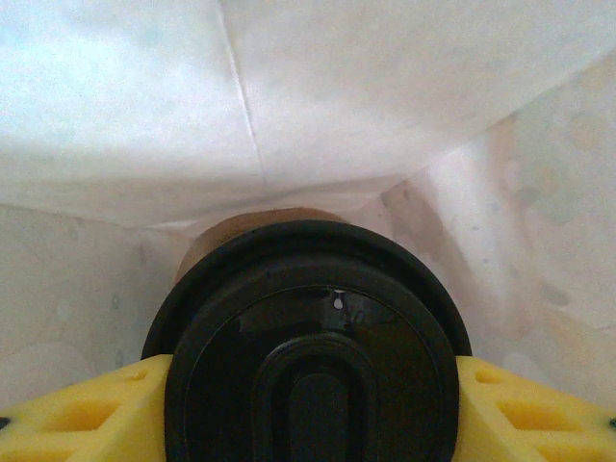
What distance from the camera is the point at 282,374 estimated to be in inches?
3.25

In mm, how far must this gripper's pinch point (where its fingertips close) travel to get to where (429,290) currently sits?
38

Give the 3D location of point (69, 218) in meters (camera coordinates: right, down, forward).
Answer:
(-0.072, -0.005, 0.114)

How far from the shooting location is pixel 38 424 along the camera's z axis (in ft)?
0.20

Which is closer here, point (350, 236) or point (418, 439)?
point (418, 439)

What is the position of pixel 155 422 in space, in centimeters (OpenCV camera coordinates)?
(-3.0, 3.7, 7.4)

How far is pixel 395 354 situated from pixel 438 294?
0.02 m

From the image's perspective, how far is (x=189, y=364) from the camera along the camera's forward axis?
0.263 feet

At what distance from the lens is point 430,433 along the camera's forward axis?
61 millimetres

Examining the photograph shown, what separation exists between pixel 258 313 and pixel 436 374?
4.1cm

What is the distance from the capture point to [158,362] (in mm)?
84

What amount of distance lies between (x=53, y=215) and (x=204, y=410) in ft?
0.25

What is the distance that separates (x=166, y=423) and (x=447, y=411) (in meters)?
0.05

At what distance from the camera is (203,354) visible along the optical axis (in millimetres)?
81

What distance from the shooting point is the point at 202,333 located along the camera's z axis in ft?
0.26

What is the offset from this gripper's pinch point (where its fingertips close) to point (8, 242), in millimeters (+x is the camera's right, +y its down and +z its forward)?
(-77, -33, 4)

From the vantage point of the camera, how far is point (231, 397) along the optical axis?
8.2 cm

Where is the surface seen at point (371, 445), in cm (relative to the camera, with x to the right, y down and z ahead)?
(1.4, 4.6, 8.3)

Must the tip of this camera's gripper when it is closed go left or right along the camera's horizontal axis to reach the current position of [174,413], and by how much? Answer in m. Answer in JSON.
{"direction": "left", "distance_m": 0.024}

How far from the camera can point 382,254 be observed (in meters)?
0.10

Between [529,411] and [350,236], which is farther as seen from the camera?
[350,236]

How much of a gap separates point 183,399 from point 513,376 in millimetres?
68

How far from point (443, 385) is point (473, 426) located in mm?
10
